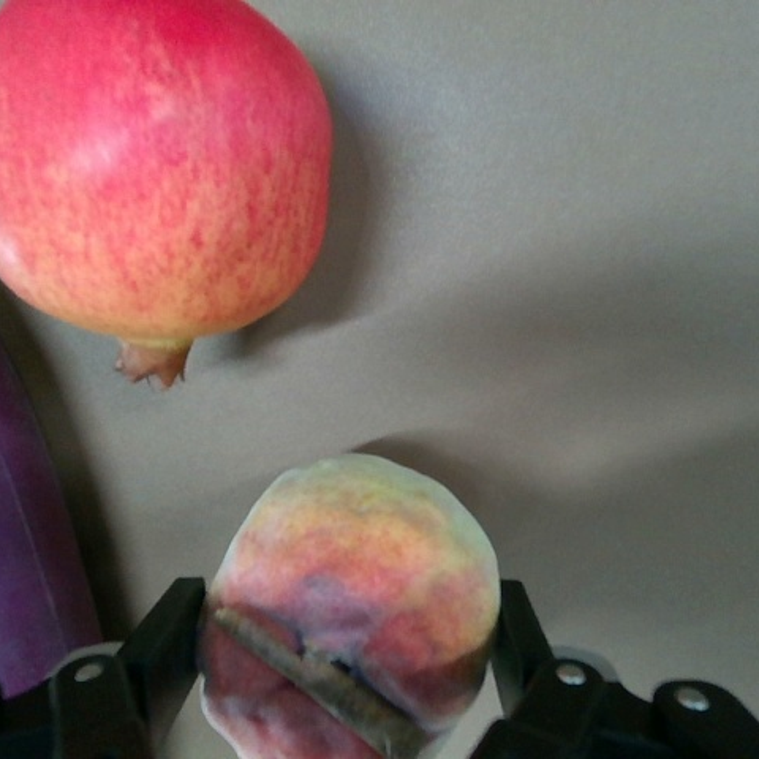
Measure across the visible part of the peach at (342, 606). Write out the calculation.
Actual size ≈ 6.4 cm
Edge pixels: (207, 606), (497, 606)
Size in the image = 497 - 207 = 290 px
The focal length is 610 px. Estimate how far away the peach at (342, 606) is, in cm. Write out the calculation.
Distance from the camera = focal length · actual size / size in the image = 610 · 6.4 / 290 = 13.5 cm
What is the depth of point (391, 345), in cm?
17.4
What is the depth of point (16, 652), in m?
0.17
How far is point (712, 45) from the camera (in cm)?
14.8
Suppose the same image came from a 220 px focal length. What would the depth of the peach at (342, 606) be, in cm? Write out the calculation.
Distance from the camera = focal length · actual size / size in the image = 220 · 6.4 / 290 = 4.9 cm
